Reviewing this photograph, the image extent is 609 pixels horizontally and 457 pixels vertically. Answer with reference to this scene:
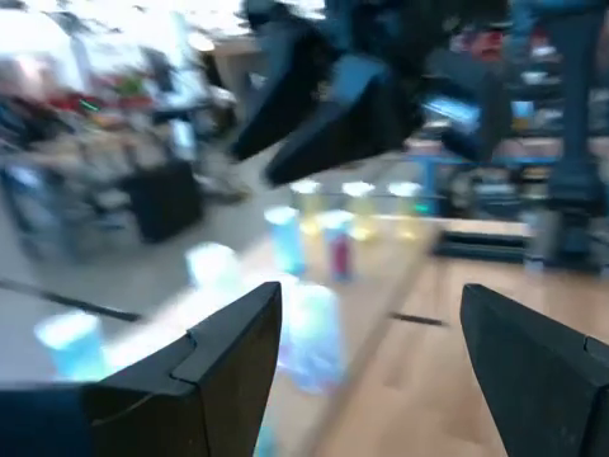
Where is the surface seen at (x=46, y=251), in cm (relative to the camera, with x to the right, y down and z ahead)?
(-210.6, 19.4, 355.6)

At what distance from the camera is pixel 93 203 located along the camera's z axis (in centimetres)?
363.3

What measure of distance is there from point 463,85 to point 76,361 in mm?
262

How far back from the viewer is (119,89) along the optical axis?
394.2 cm

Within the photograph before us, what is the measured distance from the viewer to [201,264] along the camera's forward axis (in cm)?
32.5

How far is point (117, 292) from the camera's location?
2697mm

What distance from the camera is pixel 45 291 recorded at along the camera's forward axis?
112.54 inches

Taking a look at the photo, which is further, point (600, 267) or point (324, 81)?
point (600, 267)

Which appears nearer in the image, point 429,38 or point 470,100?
point 470,100

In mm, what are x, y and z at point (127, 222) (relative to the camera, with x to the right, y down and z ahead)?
(-1564, -50, 3811)

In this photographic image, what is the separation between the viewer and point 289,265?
1.353 feet

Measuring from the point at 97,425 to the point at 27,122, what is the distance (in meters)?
4.030

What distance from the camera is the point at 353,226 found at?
46.6 cm

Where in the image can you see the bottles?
[316,323]

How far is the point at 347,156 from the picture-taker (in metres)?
0.232

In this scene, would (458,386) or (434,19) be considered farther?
(458,386)

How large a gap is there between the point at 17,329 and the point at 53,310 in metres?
0.200

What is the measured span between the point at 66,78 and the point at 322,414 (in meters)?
4.569
